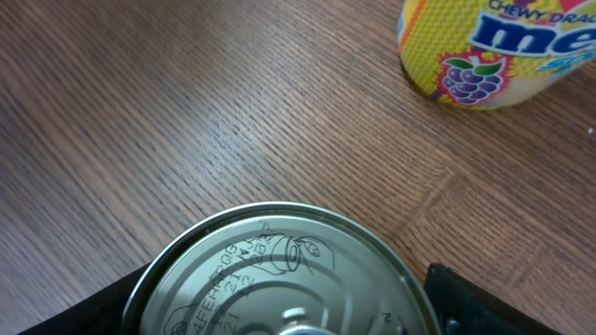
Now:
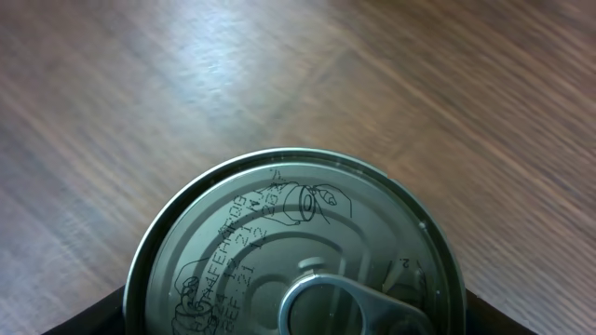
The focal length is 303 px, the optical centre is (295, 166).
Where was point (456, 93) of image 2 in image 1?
[570, 221]
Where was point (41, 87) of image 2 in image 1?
[155, 196]
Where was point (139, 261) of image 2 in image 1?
on the gripper
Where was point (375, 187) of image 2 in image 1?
moved
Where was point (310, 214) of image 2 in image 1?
moved
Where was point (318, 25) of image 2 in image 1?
[429, 151]
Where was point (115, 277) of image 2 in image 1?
out of view
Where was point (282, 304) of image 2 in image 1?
out of view
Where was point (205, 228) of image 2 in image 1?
moved
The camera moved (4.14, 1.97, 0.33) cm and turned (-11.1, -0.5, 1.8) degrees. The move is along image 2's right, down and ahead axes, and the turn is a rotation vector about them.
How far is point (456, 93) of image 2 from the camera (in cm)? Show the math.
Match in image 1: (570, 221)
Lens distortion: small
Corrected for the turn = (570, 221) rotated by (11.1, 0.5, -1.8) degrees = (572, 153)
Parallax in x = 572 - 456 = 116 px
Pixels from centre = 572 - 295 = 277 px
Depth = (focal length · move right - pixels from centre · move ahead) / parallax = (303 · 4.14 - 277 · 0.33) / 116 = (1254.42 - 91.41) / 116 = 1163.01 / 116 = 10.0 cm
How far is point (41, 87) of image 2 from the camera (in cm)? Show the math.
Match in image 1: (155, 196)
Lens distortion: small
Corrected for the turn = (155, 196) rotated by (11.1, 0.5, -1.8) degrees = (159, 141)
Parallax in x = 159 - 41 = 118 px
Pixels from centre = 159 - 295 = -136 px
Depth = (focal length · move right - pixels from centre · move ahead) / parallax = (303 · 4.14 - (-136) · 0.33) / 118 = (1254.42 - (-44.88)) / 118 = 1299.3 / 118 = 11.0 cm
